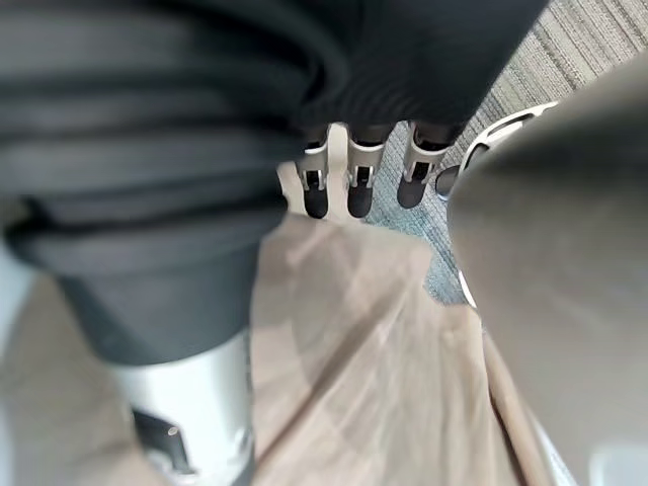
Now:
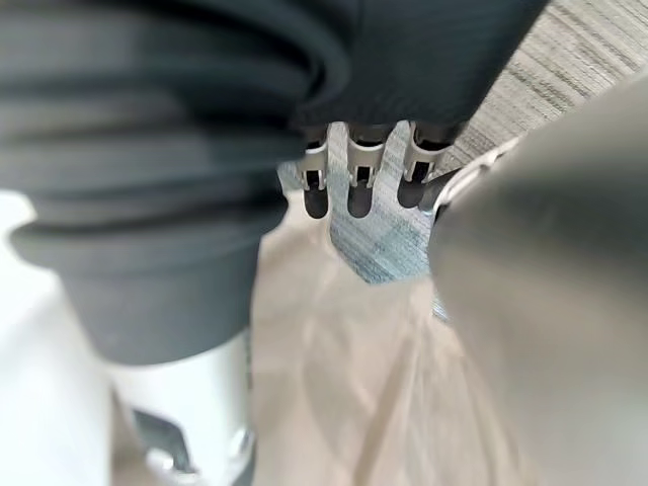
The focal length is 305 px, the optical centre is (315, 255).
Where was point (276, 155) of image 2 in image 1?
on the gripper
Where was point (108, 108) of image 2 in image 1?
on the gripper
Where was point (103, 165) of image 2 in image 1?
on the gripper
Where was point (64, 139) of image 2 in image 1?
on the gripper
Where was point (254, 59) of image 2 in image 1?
on the gripper
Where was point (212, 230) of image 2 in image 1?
on the gripper
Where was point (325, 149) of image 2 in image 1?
on the gripper
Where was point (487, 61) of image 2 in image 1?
on the gripper
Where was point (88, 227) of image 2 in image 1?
on the gripper
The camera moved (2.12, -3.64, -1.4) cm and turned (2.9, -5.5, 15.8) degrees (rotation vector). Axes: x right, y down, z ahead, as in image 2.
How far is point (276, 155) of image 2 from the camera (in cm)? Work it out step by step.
Same point in image 1: it moves with the camera, so can't triangulate
Depth by eye: about 6.0 cm
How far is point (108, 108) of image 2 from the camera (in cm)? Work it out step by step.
Same point in image 1: it moves with the camera, so can't triangulate
Depth by eye: about 4.5 cm
